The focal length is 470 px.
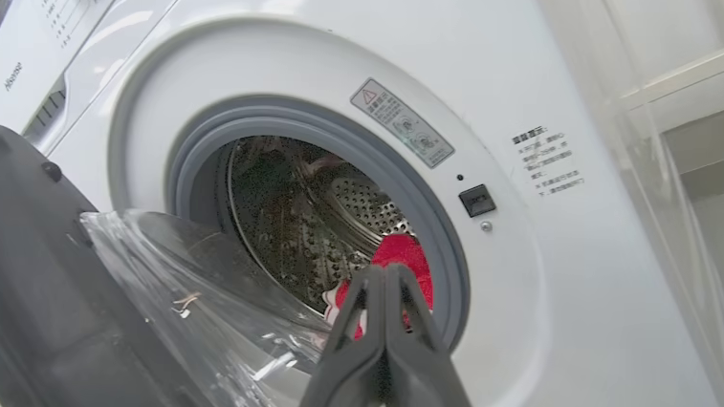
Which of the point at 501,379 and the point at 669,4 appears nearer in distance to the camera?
the point at 501,379

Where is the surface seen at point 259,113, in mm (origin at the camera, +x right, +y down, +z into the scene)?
(-85, -75, 394)

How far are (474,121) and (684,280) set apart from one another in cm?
19.5

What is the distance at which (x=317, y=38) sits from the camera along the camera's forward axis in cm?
33.7

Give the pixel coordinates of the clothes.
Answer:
[405, 253]

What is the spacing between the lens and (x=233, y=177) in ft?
1.943

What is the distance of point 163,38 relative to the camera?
38.4cm

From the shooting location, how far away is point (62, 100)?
1.551 ft

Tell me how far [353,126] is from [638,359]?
0.915ft

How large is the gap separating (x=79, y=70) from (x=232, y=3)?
202 millimetres

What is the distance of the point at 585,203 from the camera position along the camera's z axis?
0.303 m

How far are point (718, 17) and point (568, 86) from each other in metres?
0.893

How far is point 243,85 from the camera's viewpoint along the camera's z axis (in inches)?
15.23

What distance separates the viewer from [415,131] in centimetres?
34.8

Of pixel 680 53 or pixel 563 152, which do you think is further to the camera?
pixel 680 53

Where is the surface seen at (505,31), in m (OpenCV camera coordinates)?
(0.084, -0.101, 0.273)

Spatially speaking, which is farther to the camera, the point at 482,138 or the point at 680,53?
the point at 680,53

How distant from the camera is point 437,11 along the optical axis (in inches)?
11.17
